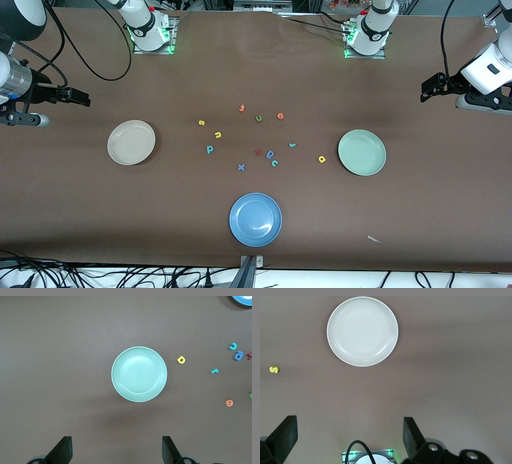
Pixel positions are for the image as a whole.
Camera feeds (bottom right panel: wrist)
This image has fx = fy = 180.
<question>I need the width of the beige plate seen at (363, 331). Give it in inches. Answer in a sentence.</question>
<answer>The breadth of the beige plate seen at (363, 331) is about 7.8 inches.</answer>
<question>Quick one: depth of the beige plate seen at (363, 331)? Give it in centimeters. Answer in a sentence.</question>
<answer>The estimated depth of the beige plate seen at (363, 331) from the camera is 52.0 centimeters.</answer>
